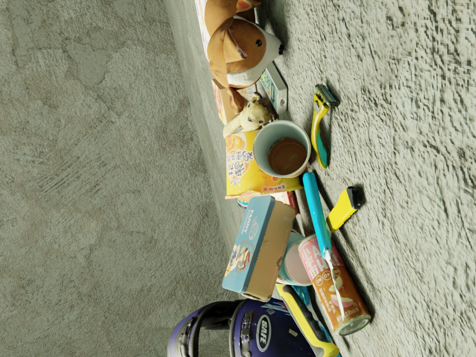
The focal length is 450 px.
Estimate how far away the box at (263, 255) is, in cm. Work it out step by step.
Edge pixels: (274, 198), (243, 295)
True span across the line of sight ≈ 17.5 cm
Span in pixels = √((274 - 243)² + (295 - 198)²) = 102 px
Depth = focal length · true span / span in pixels = 450 · 17.5 / 102 = 77.2 cm
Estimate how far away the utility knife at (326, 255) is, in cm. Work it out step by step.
Edge pixels: (307, 172), (343, 321)
True span across the line of sight ≈ 22.2 cm
Span in pixels = √((343 - 307)² + (321 - 172)²) = 153 px
Depth = focal length · true span / span in pixels = 450 · 22.2 / 153 = 65.3 cm
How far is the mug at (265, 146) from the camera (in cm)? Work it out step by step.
Edge pixels: (282, 119), (282, 178)
True span across the line of sight ≈ 8.6 cm
Span in pixels = 178 - 119 = 59 px
Depth = focal length · true span / span in pixels = 450 · 8.6 / 59 = 65.6 cm
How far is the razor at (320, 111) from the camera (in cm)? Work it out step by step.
Edge pixels: (327, 86), (320, 165)
True span across the line of sight ≈ 10.3 cm
Span in pixels = √((327 - 320)² + (165 - 86)²) = 79 px
Depth = focal length · true span / span in pixels = 450 · 10.3 / 79 = 58.7 cm
